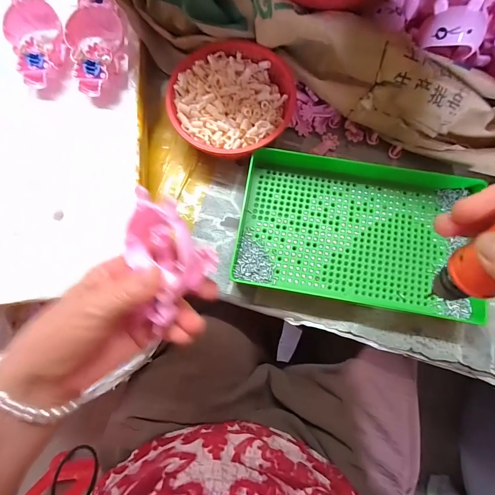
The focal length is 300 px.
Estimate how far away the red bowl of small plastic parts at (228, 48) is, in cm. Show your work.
Edges: (164, 98), (296, 97)
Physical size ≈ 15.2 cm
Size in the image = √((296 − 164)² + (98 − 97)²) = 132 px
Depth = focal length × physical size ÷ size in the image = 300 × 15.2 ÷ 132 = 34.5 cm
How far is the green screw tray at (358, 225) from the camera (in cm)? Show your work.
Edges: (231, 262), (486, 306)
Physical size ≈ 28.2 cm
Size in the image = √((486 − 231)² + (306 − 262)²) = 259 px
Depth = focal length × physical size ÷ size in the image = 300 × 28.2 ÷ 259 = 32.7 cm
